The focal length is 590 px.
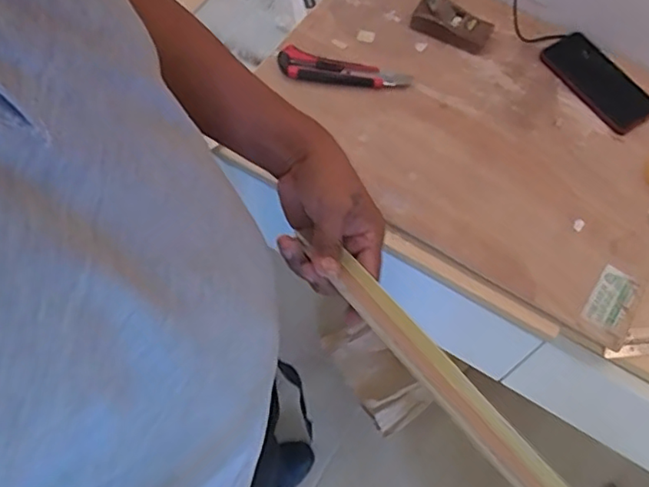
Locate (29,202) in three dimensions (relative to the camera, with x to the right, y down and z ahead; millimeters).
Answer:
(-107, -15, 221)

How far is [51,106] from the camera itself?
0.757 ft

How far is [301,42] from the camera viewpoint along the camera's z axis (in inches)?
31.10

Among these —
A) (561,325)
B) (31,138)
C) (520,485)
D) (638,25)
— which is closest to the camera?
(31,138)

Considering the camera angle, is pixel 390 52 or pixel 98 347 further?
pixel 390 52

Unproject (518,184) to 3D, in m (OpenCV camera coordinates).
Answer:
(0.231, -0.070, 0.688)

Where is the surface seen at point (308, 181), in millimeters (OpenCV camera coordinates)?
(-13, -52, 501)

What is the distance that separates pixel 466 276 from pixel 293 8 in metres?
0.45

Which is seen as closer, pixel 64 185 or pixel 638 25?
pixel 64 185

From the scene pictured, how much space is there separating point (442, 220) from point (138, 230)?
0.45m

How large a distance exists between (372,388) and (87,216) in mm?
1121

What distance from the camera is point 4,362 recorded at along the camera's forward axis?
0.21 metres

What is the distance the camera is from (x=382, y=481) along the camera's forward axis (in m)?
1.32

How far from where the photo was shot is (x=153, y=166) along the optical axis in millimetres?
296

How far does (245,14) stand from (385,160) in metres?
0.36

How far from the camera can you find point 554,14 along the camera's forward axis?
30.50 inches

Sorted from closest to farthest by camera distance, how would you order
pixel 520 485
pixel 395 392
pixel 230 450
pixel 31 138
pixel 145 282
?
pixel 31 138, pixel 145 282, pixel 520 485, pixel 230 450, pixel 395 392

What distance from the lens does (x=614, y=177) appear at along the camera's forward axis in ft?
2.29

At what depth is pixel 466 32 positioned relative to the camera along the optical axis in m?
0.77

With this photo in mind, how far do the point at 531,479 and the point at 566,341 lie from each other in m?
0.30

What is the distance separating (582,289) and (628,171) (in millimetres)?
175

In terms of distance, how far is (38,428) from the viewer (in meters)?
0.23

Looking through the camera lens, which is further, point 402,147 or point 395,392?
point 395,392
